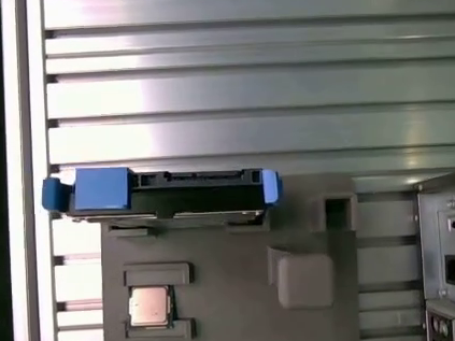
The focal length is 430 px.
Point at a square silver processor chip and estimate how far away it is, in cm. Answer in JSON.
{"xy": [148, 302], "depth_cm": 34.9}
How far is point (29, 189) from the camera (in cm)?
36.9
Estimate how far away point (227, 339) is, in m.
0.359
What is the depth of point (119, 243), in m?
0.359
